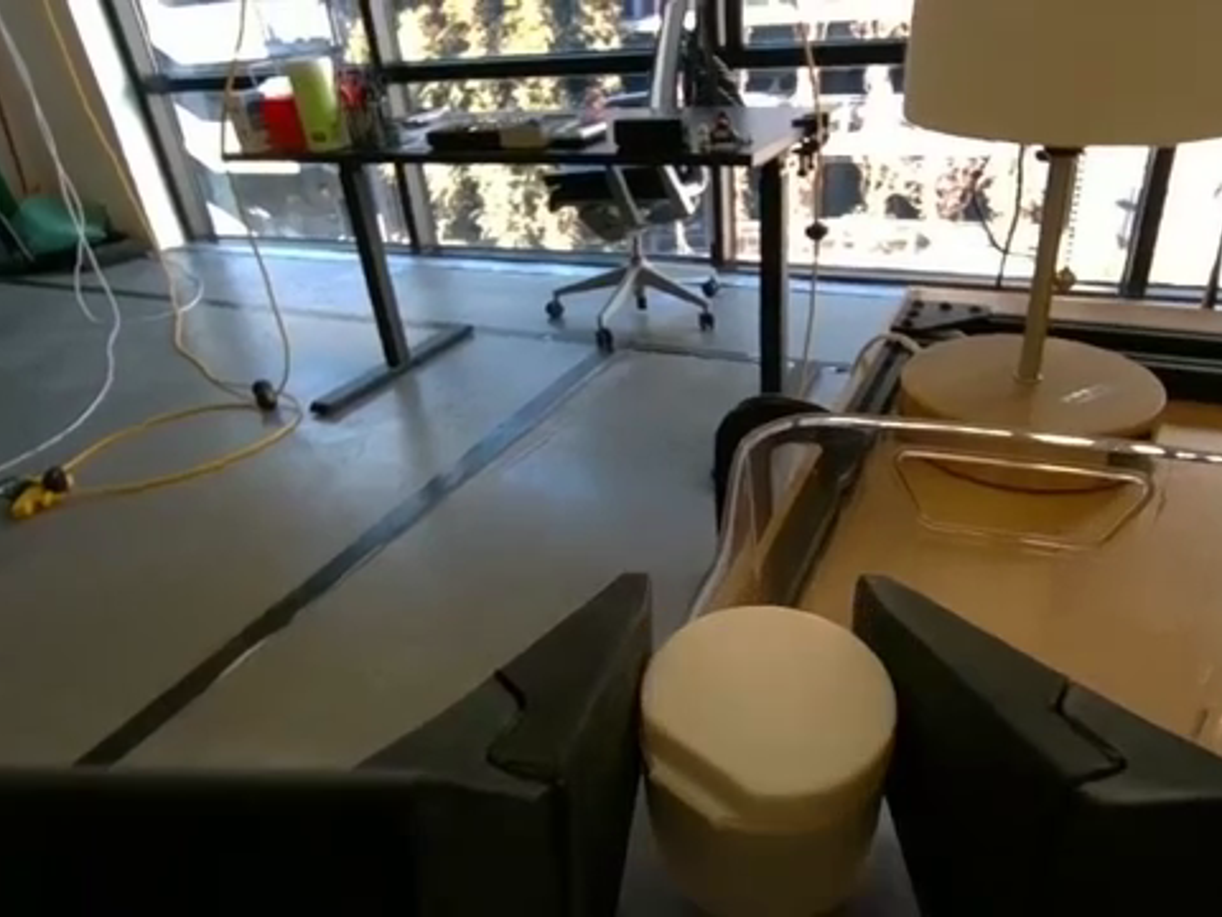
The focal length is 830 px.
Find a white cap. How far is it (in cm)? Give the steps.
Location: (767, 727)
Edge pixels: (645, 761), (889, 761)
Span in pixels = 889 − 645 = 244 px
Physical span ≈ 2.4 cm
Depth = focal length × physical span ÷ span in pixels = 830 × 2.4 ÷ 244 = 8.2 cm
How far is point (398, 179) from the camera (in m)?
3.787
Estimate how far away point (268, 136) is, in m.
2.125
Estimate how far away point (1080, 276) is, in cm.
312.6
